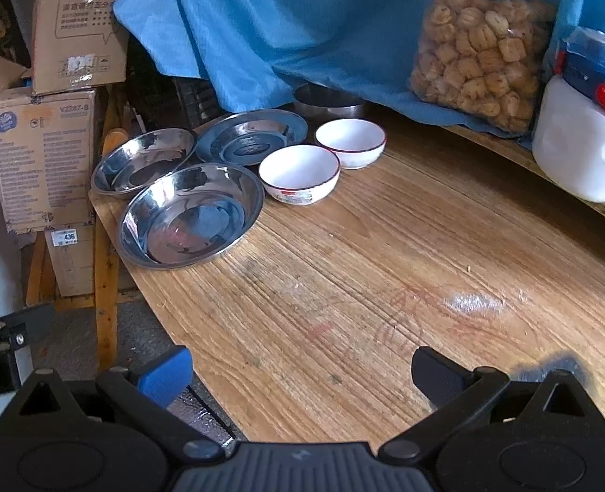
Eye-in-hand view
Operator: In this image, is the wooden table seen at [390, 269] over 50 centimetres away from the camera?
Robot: Nope
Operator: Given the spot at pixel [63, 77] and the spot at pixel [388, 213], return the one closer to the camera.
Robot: The spot at pixel [388, 213]
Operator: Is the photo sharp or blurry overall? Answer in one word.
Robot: Sharp
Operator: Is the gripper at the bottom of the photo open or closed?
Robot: The gripper is open, with its two fingers wide apart.
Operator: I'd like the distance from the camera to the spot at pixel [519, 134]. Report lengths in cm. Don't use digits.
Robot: Thirty-one centimetres
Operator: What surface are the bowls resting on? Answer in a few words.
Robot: A wooden tabletop
